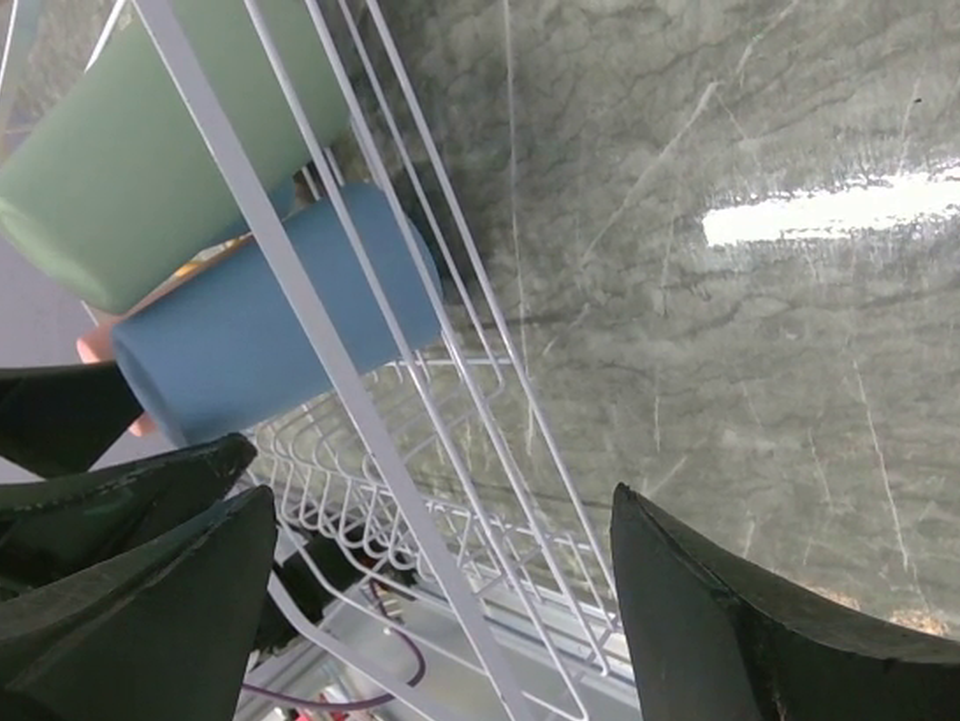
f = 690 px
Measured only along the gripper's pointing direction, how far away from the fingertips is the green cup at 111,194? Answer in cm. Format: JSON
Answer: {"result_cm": 12.7}
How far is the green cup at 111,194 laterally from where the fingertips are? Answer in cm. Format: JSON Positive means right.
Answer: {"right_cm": -11.6}
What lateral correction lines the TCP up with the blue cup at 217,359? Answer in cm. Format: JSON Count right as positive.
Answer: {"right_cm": -9.2}
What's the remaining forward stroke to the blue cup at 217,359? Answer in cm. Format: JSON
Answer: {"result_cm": 10.8}
